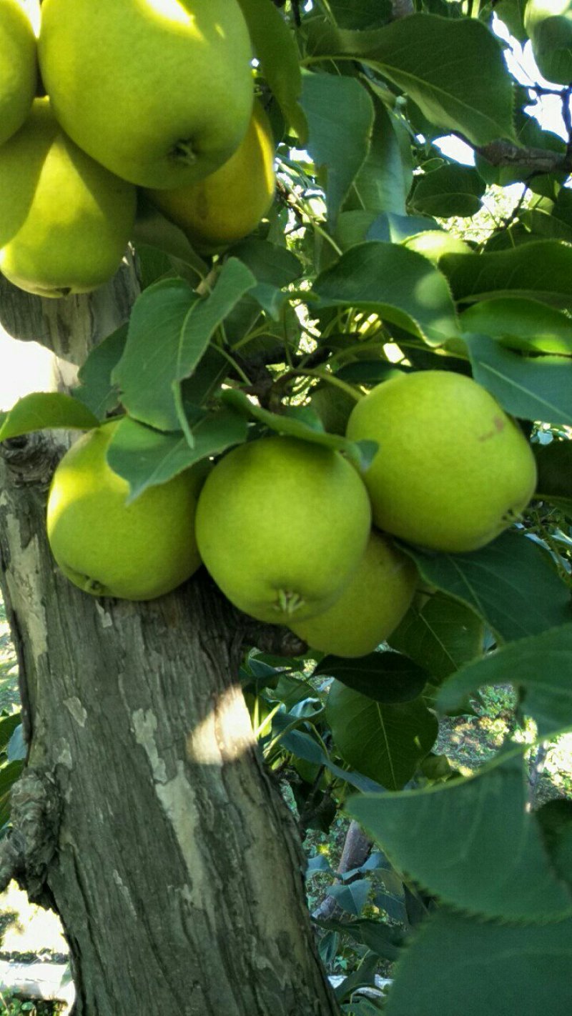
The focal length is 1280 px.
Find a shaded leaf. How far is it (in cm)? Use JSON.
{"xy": [337, 130], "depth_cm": 60.1}
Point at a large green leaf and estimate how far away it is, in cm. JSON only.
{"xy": [436, 69], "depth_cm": 64.8}
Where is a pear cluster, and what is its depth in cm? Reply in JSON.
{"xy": [304, 513], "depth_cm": 50.9}
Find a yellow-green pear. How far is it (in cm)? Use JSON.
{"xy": [442, 461], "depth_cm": 52.3}
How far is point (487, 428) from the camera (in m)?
0.53
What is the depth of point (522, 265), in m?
0.58
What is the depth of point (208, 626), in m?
0.62
